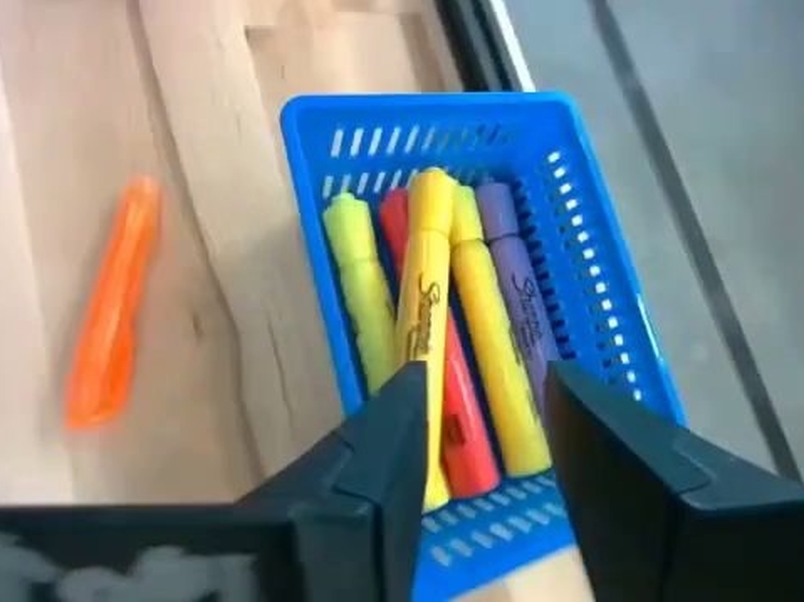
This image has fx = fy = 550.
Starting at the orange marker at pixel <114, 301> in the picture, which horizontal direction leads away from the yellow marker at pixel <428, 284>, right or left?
left
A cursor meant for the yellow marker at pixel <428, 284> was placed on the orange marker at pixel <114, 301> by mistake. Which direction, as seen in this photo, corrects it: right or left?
right
